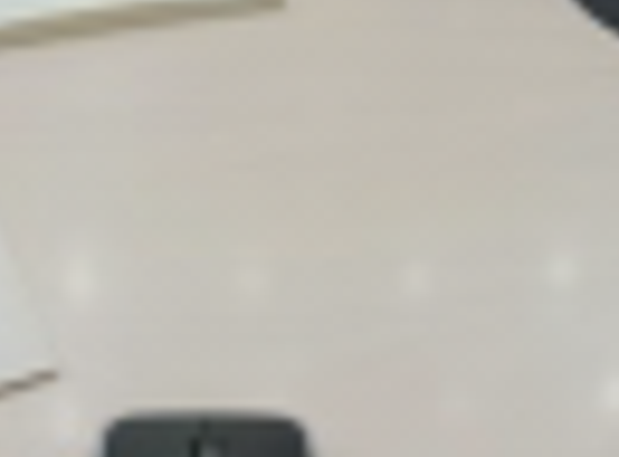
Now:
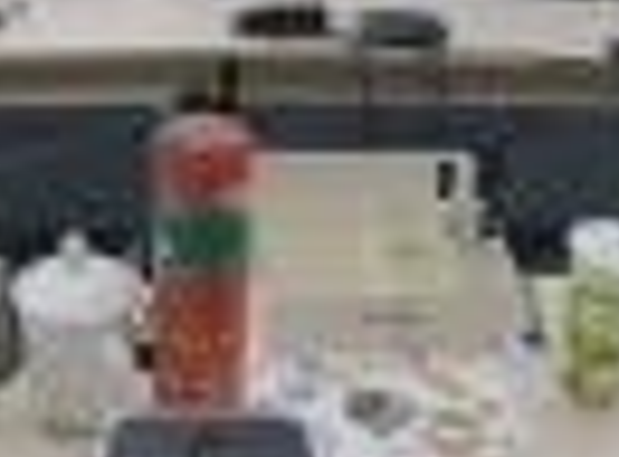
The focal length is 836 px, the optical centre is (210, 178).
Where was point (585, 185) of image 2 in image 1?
out of view
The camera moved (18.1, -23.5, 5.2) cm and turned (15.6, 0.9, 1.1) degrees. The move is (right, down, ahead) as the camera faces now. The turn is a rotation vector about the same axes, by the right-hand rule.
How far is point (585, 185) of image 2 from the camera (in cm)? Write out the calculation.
Same point in image 1: out of view, so can't triangulate
Depth ≈ 211.8 cm
